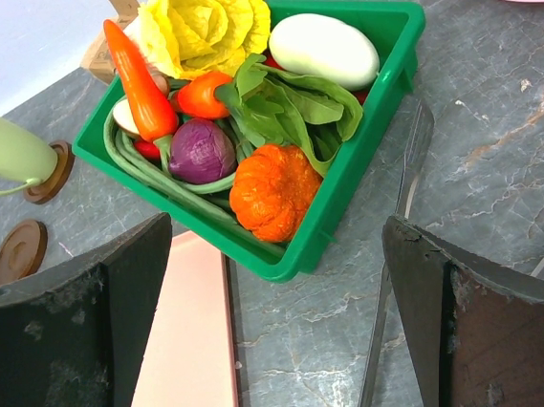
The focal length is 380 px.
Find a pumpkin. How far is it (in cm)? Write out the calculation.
Pixel: (276, 182)
Endpoints: (251, 231), (294, 145)
Size in pixels = sqrt((294 - 251)^2 + (231 - 145)^2) = 96 px
Physical size: about 7.5 cm
Distance = focal length * physical size / size in pixels = 380 * 7.5 / 96 = 29.7 cm
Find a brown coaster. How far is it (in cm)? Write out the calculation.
Pixel: (38, 194)
Endpoints: (35, 203), (68, 144)
Size in pixels = sqrt((68 - 35)^2 + (203 - 144)^2) = 68 px
Physical size: about 10.1 cm
Distance = focal length * physical size / size in pixels = 380 * 10.1 / 68 = 56.4 cm
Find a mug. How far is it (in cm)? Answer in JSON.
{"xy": [10, 153], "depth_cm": 52.3}
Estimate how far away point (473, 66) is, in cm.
32.1
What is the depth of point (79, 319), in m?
0.083
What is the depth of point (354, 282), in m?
0.296
